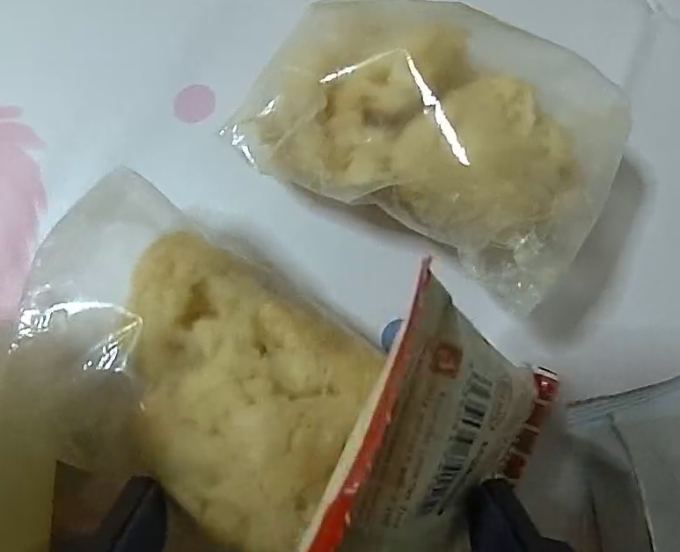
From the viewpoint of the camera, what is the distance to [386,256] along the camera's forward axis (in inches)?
5.53

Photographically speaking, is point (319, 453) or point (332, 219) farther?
point (332, 219)

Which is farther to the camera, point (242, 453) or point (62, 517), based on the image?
point (62, 517)

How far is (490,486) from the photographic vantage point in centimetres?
10.0

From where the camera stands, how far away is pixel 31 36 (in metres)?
0.157

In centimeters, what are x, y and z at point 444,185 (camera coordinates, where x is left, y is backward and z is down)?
(-2.2, -11.1, -1.9)

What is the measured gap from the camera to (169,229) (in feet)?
0.364

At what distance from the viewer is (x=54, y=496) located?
129 mm

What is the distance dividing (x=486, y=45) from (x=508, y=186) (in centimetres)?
3.3

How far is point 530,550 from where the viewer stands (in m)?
0.080

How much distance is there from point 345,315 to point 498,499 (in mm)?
61

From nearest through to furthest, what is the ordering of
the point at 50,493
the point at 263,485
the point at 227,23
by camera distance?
the point at 263,485 → the point at 50,493 → the point at 227,23

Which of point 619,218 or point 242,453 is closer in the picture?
point 242,453

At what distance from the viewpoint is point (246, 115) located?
0.126 metres

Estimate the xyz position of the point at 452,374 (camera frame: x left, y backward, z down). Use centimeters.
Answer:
(-1.8, -8.5, 1.6)

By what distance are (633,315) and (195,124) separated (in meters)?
0.134

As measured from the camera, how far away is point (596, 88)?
0.370 feet

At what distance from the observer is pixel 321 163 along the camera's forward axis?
11.9cm

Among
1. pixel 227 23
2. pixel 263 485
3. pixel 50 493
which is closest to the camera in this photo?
pixel 263 485

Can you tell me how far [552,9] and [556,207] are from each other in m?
0.086

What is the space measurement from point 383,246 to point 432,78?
1.91 inches

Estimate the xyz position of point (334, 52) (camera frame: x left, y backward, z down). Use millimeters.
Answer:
(1, -116, -51)
